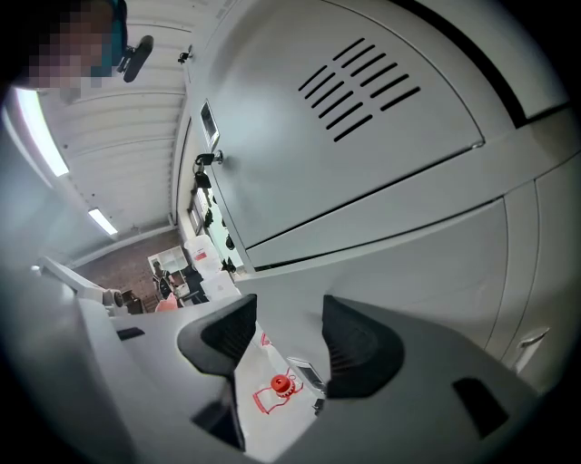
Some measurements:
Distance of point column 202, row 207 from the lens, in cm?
252.8 cm.
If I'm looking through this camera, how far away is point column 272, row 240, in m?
Looks like 0.153 m.
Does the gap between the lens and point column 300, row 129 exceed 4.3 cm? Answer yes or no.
yes
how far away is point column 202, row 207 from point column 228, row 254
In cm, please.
Straight line: 115.3 cm.
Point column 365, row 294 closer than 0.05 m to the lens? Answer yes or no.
no
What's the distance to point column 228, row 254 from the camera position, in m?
It's 2.288 m away.
